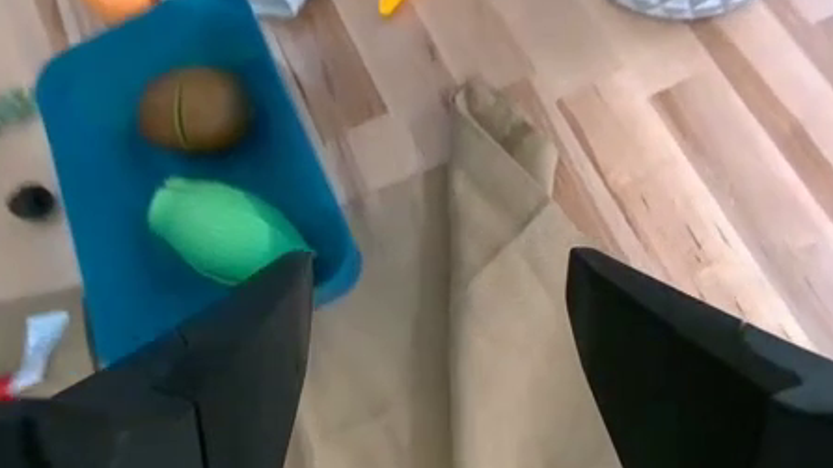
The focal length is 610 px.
> Which side edge of the image, right or left, would the brown round toy fruit at pixel column 194, row 107 reach first if pushed sideways along the shortest route out?
left
> Suppose the image is cut in two down the middle and only the right piece is saved. Is the brown round toy fruit at pixel column 194, row 107 in the saved piece?
no
